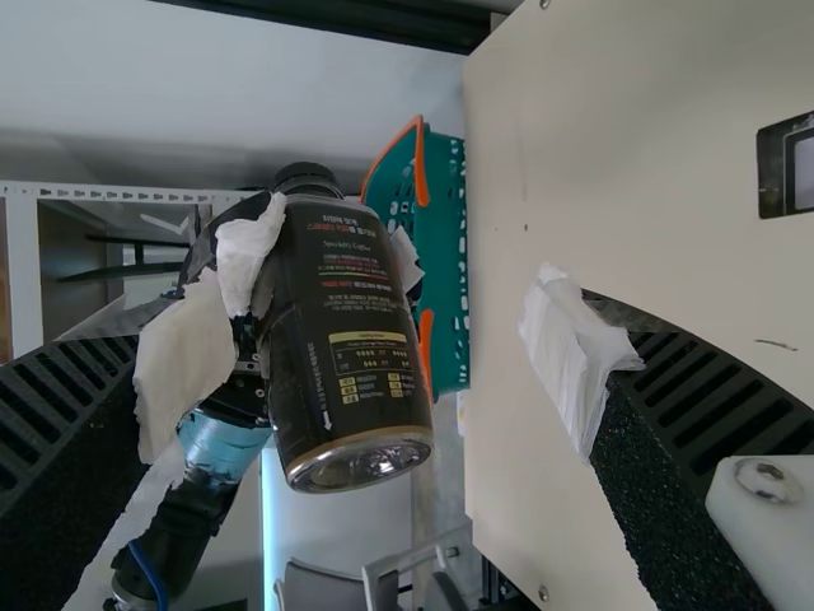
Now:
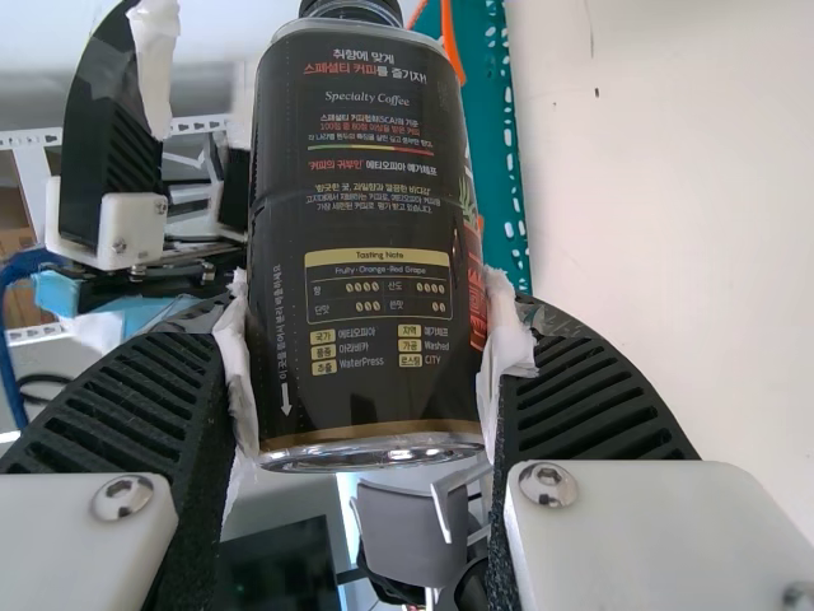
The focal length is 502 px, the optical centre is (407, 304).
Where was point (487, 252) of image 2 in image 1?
[435, 339]
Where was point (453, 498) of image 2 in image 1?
[383, 585]
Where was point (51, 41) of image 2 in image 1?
[70, 113]
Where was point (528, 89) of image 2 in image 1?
[477, 214]
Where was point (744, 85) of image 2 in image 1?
[617, 242]
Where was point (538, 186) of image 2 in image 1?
[480, 290]
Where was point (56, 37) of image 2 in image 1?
[76, 111]
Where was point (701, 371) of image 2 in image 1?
hidden
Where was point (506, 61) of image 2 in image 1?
[463, 189]
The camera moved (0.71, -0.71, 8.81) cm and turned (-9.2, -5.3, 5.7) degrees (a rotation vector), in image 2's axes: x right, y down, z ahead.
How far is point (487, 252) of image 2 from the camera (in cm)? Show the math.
In image 1: (435, 339)
Lens distortion: small
Corrected for the turn = (435, 339) rotated by (9.2, 5.3, -5.7) degrees = (481, 253)
Parallax in x = 481 − 487 = -6 px, too small to triangulate
Depth by eye ≈ 51.6 cm
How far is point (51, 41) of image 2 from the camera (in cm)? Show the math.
In image 1: (70, 113)
Lens distortion: small
Corrected for the turn = (70, 113) rotated by (9.2, 5.3, -5.7) degrees = (92, 63)
Parallax in x = 92 − 51 = 41 px
Pixels from centre = 92 − 407 = -315 px
Depth = (focal length × move right − pixels from centre × move ahead) / parallax = (502 × 0.71 − (-315) × 8.81) / 41 = (356.42 − (-2775.15)) / 41 = 3131.57 / 41 = 76.4 cm
